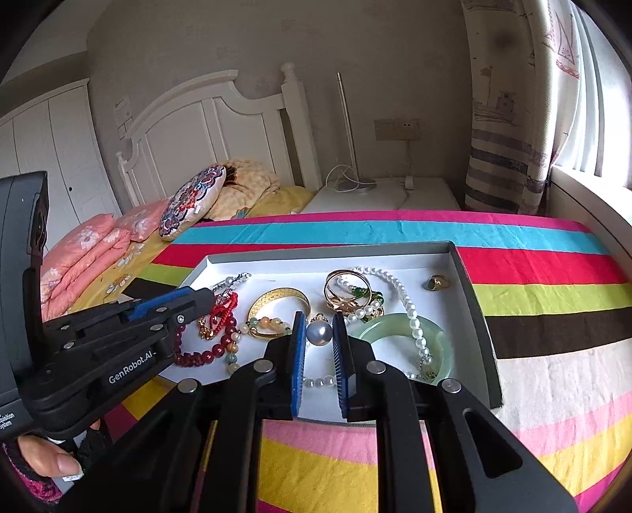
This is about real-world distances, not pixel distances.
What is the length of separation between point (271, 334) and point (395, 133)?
92.2 cm

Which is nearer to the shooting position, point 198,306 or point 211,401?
point 211,401

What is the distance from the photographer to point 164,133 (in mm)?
1067

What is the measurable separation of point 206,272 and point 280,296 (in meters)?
0.114

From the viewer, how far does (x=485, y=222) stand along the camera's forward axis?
290 millimetres

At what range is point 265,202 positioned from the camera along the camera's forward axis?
0.934 metres

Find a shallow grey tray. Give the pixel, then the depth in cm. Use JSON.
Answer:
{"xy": [328, 252], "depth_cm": 25.3}

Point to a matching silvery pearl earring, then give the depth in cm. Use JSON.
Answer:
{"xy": [319, 333], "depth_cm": 11.8}

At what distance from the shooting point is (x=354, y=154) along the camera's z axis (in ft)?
2.850

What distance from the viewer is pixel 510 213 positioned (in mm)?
524

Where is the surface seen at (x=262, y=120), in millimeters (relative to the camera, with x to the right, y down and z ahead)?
(-237, -608, 913)

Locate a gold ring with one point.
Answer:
(437,281)

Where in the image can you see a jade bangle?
[438, 336]

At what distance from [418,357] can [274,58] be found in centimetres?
113.7

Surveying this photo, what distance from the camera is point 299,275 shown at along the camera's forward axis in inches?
10.52

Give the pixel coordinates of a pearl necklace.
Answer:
(399, 291)

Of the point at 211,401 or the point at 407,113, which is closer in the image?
the point at 211,401

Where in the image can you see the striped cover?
(533, 284)

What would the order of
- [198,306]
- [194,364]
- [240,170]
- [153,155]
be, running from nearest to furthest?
[198,306], [194,364], [240,170], [153,155]

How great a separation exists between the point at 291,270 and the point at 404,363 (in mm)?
160

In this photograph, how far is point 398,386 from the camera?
6.5cm

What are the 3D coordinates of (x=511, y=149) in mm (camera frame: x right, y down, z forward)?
(523, -301, 448)

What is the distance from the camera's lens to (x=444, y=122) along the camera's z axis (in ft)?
2.436
